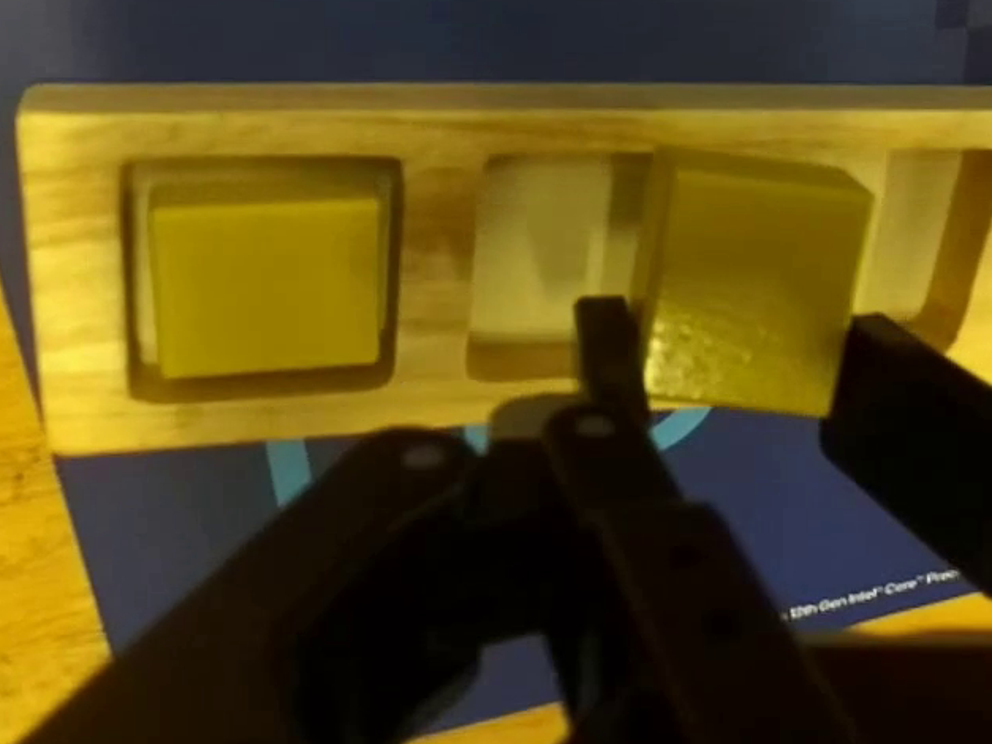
| breadth of the small yellow block at (755,222) | 3 centimeters |
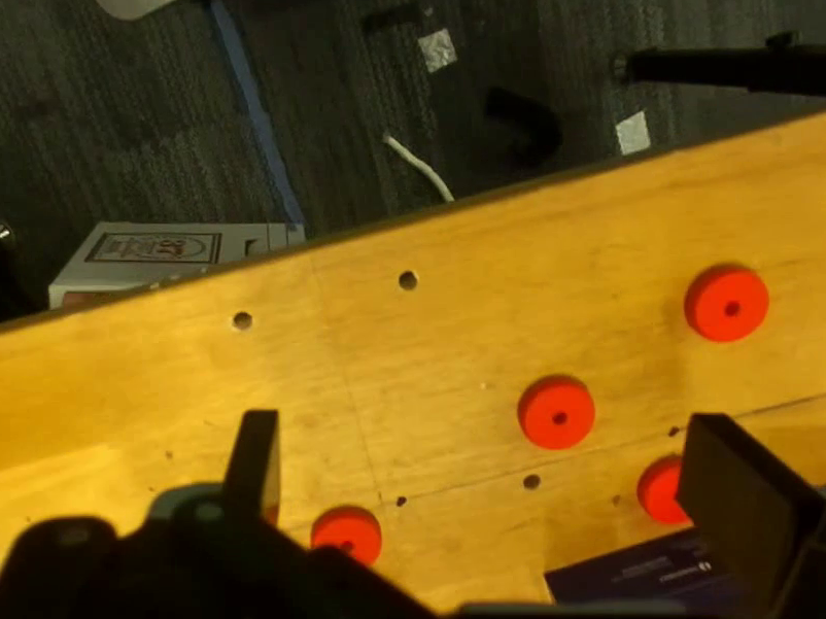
| breadth of the red disc at (726,302) | 4 centimeters |
